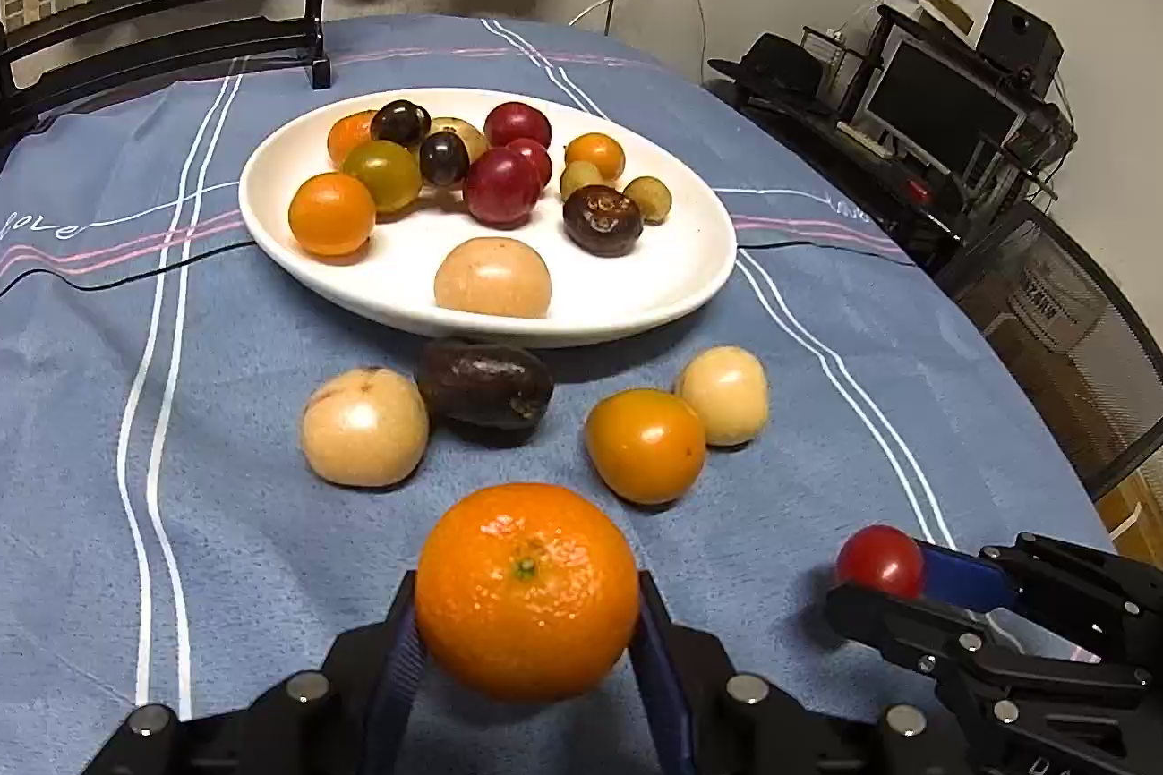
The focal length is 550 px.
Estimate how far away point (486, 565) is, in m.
0.10
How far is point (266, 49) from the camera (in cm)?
38.9
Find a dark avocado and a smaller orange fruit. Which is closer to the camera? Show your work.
Dark avocado: at (488, 386), depth ≈ 16.6 cm
Smaller orange fruit: at (334, 211), depth ≈ 20.8 cm
Comparison: 16.6 < 20.8
Answer: dark avocado
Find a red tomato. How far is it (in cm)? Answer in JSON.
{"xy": [881, 555], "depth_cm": 13.9}
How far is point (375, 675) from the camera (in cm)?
8.2
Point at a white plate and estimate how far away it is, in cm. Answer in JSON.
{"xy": [682, 260], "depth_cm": 26.8}
